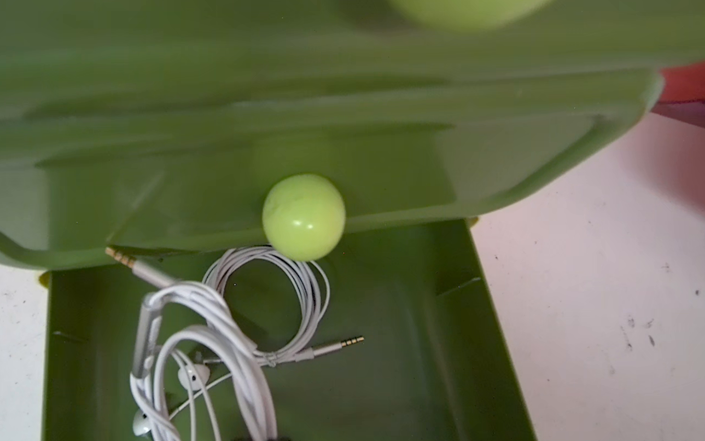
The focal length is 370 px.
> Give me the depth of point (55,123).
around 60 mm
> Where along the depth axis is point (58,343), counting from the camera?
around 129 mm
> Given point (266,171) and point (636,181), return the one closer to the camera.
point (266,171)
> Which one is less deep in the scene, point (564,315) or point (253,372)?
point (253,372)
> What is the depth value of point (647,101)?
around 112 mm
